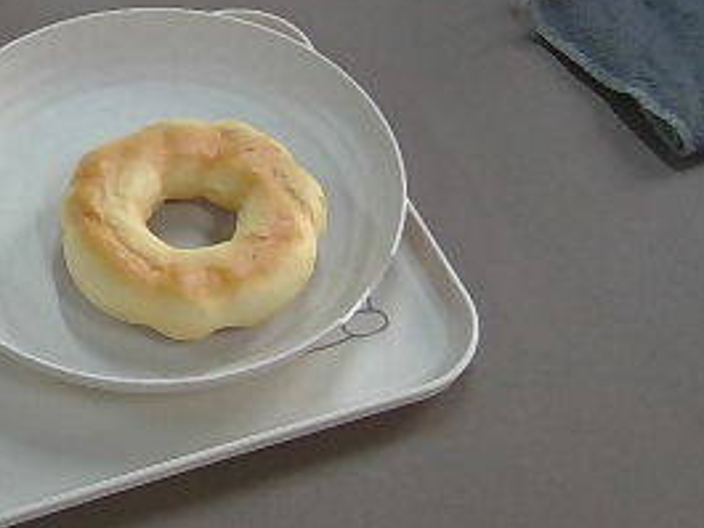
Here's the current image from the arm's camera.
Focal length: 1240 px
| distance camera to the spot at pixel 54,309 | 46.6 cm |
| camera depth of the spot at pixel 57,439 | 43.5 cm |
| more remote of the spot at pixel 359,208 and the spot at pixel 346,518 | The spot at pixel 359,208 |
